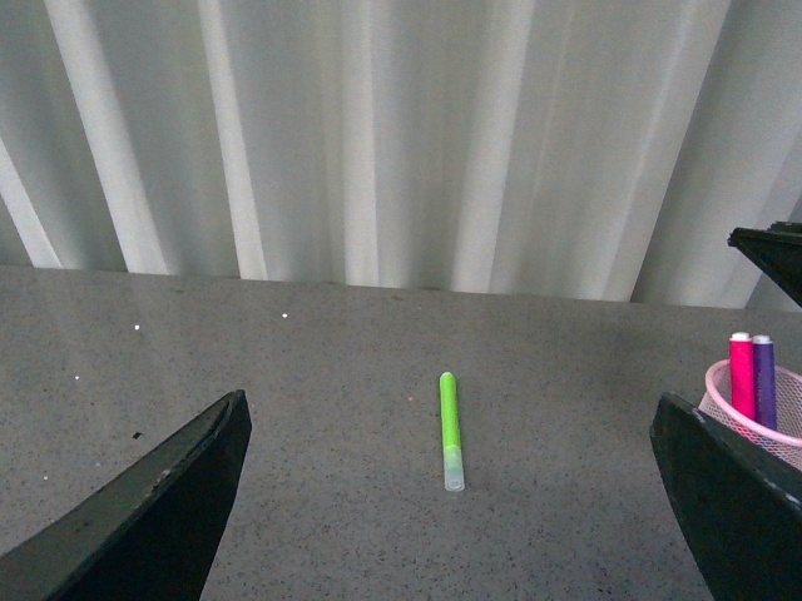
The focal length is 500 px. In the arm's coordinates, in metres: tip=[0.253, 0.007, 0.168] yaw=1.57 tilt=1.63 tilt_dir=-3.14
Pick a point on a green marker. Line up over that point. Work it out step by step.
Green marker: pixel (453, 450)
Where the gripper would land: below the picture
Gap right in the picture ≈ 0.042 m
Gap up in the picture ≈ 0.246 m
Picture right, in the arm's axes = (cos(yaw), sin(yaw)) = (cos(1.57), sin(1.57)) = (0.001, 1.000)
Picture up, in the arm's axes = (-sin(yaw), cos(yaw)) = (-1.000, 0.001)
Move = gap right × picture right + gap up × picture up = 0.042 × (0.001, 1.000) + 0.246 × (-1.000, 0.001) = (-0.246, 0.042) m
Goal = tip + move = (0.253, 0.007) + (-0.246, 0.042) = (0.007, 0.049) m
Distance to move = √((-0.246)² + 0.042²) = 0.250 m
Lined up already (within 0.02 m)? 0.250 ≥ 0.02, so no
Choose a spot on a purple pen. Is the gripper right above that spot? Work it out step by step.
Purple pen: pixel (765, 347)
Where the gripper would land: below the picture
Gap right in the picture ≈ 0.265 m
Gap up in the picture ≈ 0.234 m
Picture right, in the arm's axes = (cos(yaw), sin(yaw)) = (cos(1.57), sin(1.57)) = (0.001, 1.000)
Picture up, in the arm's axes = (-sin(yaw), cos(yaw)) = (-1.000, 0.001)
Move = gap right × picture right + gap up × picture up = 0.265 × (0.001, 1.000) + 0.234 × (-1.000, 0.001) = (-0.234, 0.265) m
Goal = tip + move = (0.253, 0.007) + (-0.234, 0.265) = (0.019, 0.272) m
Distance to move = √((-0.234)² + 0.265²) = 0.354 m
Lined up (within 0.02 m)? 0.354 ≥ 0.02, so no
